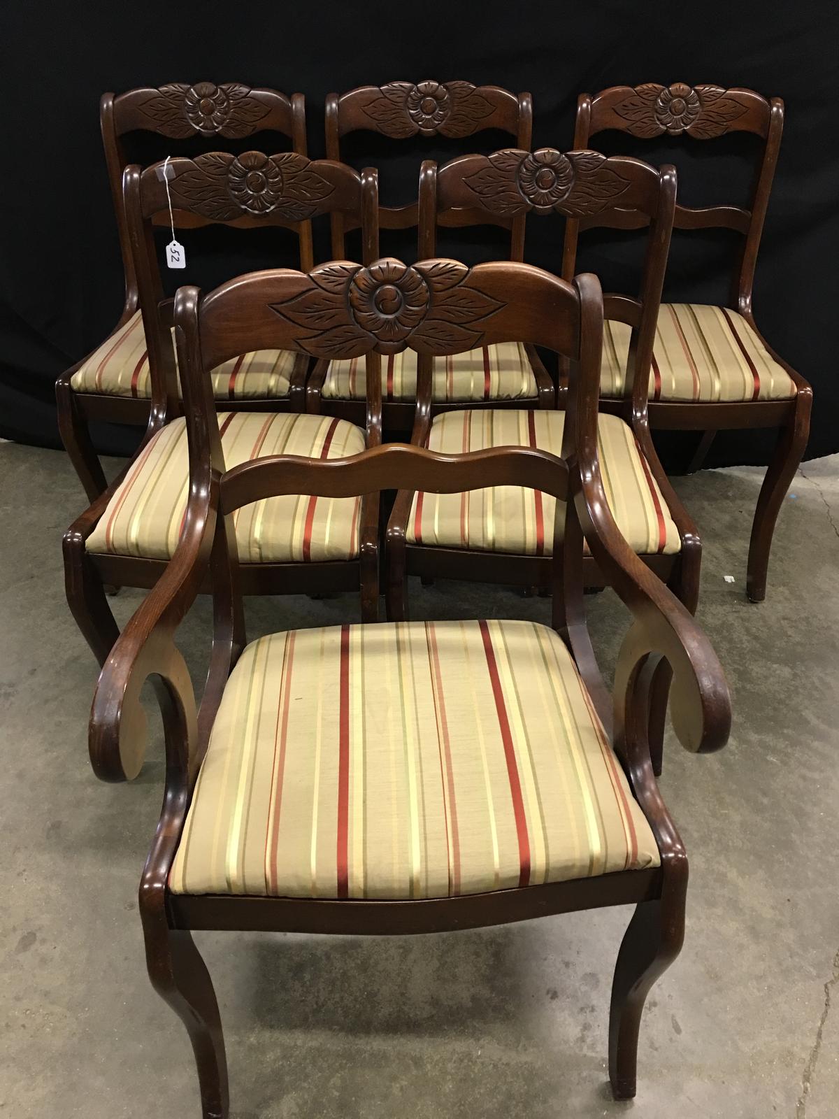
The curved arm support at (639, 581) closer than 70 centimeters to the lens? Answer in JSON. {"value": false}
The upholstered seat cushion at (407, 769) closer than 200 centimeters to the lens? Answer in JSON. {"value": true}
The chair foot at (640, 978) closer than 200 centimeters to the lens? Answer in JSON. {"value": true}
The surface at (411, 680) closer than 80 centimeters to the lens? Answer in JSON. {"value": false}
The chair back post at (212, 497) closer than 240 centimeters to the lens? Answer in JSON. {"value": true}
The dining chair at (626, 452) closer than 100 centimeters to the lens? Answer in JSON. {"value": false}
